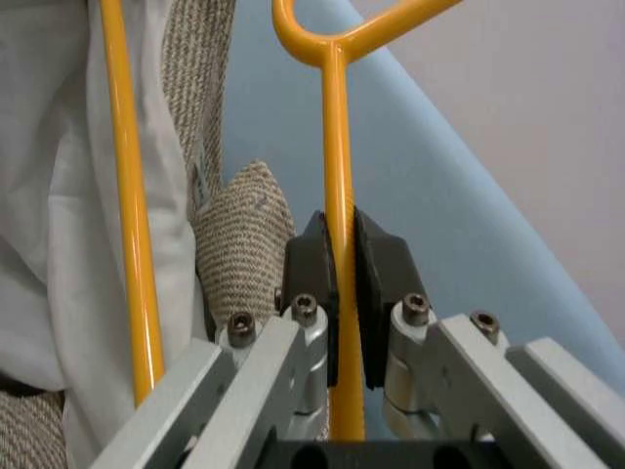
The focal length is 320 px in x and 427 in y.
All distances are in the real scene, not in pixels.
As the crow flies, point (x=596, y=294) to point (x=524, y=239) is 18 centimeters.
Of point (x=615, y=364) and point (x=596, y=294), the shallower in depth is point (x=615, y=364).
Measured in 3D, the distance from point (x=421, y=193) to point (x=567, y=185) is 28 centimeters.
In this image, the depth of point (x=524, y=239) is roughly 53 centimeters.
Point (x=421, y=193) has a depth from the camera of 56 centimeters.
